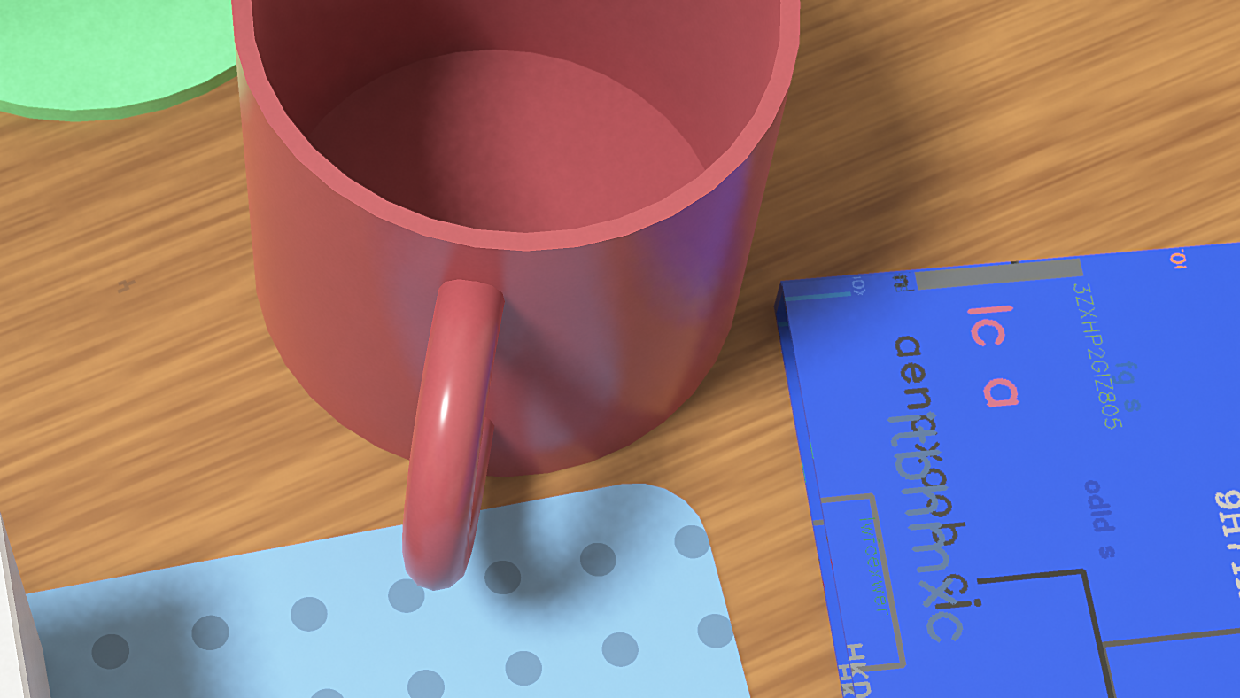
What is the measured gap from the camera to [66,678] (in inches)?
17.93

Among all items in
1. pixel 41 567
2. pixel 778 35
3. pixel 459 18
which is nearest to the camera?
pixel 778 35

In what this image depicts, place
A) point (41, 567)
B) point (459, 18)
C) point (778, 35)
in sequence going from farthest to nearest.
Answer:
point (459, 18) → point (41, 567) → point (778, 35)

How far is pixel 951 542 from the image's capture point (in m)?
0.467

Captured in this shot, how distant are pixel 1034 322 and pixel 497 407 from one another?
0.323 ft

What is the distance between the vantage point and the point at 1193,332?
488mm

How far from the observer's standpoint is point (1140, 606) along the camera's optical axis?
0.464 meters

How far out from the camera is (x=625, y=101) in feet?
1.665

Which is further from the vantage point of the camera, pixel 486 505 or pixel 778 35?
pixel 486 505

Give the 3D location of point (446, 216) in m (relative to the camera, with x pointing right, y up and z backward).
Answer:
(-0.030, 0.023, -0.494)

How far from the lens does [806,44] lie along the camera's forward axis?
521mm

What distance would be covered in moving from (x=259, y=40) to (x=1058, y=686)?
0.165 m

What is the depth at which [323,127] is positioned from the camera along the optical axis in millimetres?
500

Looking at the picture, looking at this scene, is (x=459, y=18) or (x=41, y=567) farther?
(x=459, y=18)

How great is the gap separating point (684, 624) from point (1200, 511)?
8.9cm

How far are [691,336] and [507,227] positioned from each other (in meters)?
0.051

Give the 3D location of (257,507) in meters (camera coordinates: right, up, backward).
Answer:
(-0.061, -0.026, -0.472)

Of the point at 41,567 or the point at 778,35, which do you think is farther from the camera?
the point at 41,567

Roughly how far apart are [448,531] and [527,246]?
44mm

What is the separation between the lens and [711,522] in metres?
0.477

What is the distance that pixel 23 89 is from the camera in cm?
50.0

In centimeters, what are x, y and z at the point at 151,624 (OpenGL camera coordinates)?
(-7.7, -4.5, -46.1)

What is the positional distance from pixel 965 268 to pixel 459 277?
0.372 feet
